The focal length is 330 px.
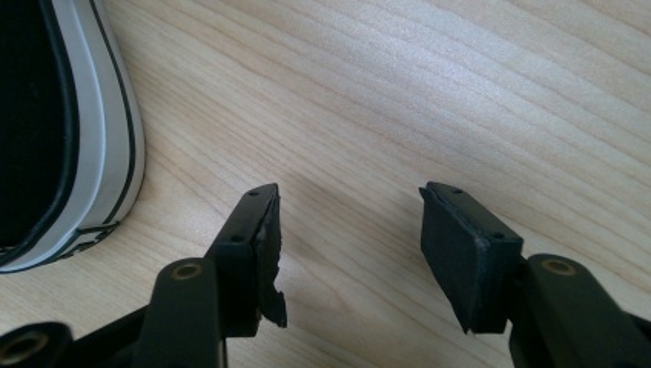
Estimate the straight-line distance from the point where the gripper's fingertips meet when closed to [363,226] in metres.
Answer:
0.010

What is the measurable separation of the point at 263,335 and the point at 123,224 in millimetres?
64

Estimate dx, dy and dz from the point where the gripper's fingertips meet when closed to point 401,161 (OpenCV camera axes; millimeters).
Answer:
(17, -14, 2)

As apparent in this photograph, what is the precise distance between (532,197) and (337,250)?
69 millimetres

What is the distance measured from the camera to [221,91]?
0.116 m

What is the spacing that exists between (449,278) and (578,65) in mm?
89

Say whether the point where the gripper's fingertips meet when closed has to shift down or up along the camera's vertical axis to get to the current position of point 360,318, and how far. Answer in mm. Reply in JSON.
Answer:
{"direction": "down", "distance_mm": 40}

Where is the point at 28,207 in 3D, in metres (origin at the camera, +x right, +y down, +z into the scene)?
(-0.074, 0.006, 0.083)

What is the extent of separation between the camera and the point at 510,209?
0.371 feet

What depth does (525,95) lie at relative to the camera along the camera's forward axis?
0.112m

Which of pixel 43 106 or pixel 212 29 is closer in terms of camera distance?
pixel 43 106

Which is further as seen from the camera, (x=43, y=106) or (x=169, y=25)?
(x=169, y=25)

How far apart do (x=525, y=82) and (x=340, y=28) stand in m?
0.065

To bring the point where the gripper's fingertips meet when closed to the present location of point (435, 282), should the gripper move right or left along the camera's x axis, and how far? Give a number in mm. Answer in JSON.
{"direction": "right", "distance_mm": 29}

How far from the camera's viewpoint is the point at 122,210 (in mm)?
110

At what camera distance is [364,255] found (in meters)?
0.115

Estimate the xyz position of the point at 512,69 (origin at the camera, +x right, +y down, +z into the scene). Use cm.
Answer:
(6.3, -3.8, 11.2)

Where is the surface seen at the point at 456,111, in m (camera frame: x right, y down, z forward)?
(0.045, -0.025, 0.113)

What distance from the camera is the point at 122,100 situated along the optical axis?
103mm

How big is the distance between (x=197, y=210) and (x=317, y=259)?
46mm

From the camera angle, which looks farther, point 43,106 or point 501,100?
point 501,100

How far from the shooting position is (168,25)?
0.382ft

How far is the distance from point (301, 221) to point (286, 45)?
0.061m

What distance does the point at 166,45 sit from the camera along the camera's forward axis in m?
0.117

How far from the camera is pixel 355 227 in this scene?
0.379ft
